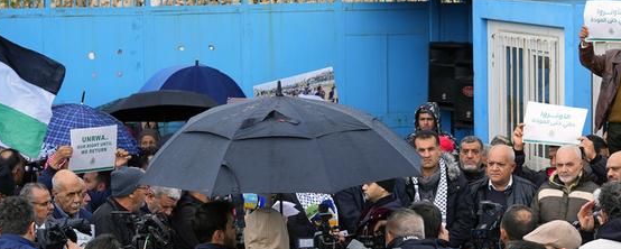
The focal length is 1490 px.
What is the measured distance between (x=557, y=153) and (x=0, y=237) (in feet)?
12.7

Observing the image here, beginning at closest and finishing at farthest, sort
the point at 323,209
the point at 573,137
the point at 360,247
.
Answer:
the point at 360,247 → the point at 323,209 → the point at 573,137

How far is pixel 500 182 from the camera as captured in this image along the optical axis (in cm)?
1015

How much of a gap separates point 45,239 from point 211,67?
689cm

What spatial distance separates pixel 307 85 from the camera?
14718 millimetres

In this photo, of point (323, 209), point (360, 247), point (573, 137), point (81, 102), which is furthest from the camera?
point (81, 102)

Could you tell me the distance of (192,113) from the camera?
1402cm

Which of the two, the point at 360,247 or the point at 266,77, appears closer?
the point at 360,247

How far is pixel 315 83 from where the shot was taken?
14830 millimetres

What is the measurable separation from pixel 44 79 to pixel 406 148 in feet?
12.1

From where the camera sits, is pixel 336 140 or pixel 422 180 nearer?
pixel 336 140

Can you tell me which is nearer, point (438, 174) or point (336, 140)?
point (336, 140)

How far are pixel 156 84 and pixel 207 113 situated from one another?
693cm

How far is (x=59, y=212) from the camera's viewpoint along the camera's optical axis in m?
9.71

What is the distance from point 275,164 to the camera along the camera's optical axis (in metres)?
7.29

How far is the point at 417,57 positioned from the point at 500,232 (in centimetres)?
900

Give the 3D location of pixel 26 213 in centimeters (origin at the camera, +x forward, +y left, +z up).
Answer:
(779, 146, -46)

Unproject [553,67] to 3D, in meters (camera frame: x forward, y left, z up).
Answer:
(13.58, -2.22, 0.52)

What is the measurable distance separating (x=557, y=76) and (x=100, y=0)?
17.4 feet

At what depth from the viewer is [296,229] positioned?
8.90 m

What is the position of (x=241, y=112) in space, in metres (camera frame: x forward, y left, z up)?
(7.61, 0.35, 0.06)

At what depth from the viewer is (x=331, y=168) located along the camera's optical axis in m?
7.30

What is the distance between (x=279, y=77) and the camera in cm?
1649
